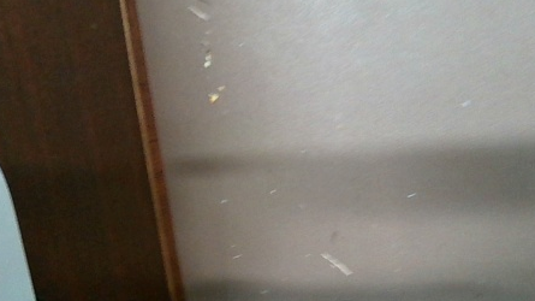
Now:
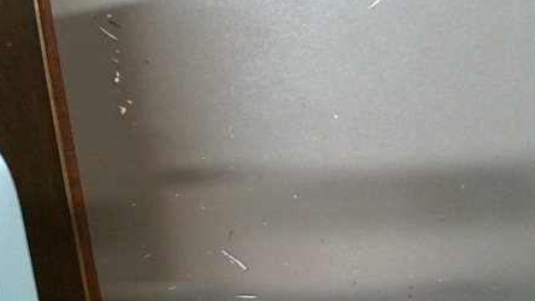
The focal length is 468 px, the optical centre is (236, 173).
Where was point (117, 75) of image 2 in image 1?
[207, 59]
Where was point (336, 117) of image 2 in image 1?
[463, 105]
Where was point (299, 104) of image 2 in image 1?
[419, 90]
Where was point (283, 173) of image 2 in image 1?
[395, 169]
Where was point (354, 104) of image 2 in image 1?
[486, 90]
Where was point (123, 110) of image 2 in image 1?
[213, 97]
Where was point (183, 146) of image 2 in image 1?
[279, 137]
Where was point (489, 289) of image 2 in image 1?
out of view
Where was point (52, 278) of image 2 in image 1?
[138, 278]
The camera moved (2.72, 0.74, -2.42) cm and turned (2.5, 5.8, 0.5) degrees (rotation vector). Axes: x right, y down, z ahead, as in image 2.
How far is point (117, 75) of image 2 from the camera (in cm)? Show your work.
Same point in image 1: (207, 59)
Lens distortion: small
Without the rotation = (207, 59) rotated by (-2.5, -5.8, -0.5) degrees = (159, 80)
Disparity in x = 159 - 117 = 42 px
Pixels from centre = 159 - 236 = -77 px
Depth = (focal length * move right - pixels from centre * move ahead) / disparity = (468 * 2.72 - (-77) * (-2.42)) / 42 = (1272.96 - 186.34) / 42 = 1086.62 / 42 = 25.9 cm
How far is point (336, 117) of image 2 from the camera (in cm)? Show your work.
Same point in image 1: (463, 105)
Lens distortion: small
Without the rotation = (463, 105) rotated by (-2.5, -5.8, -0.5) degrees = (406, 126)
Disparity in x = 406 - 336 = 70 px
Pixels from centre = 406 - 236 = 170 px
Depth = (focal length * move right - pixels from centre * move ahead) / disparity = (468 * 2.72 - 170 * (-2.42)) / 70 = (1272.96 - (-411.4)) / 70 = 1684.36 / 70 = 24.1 cm
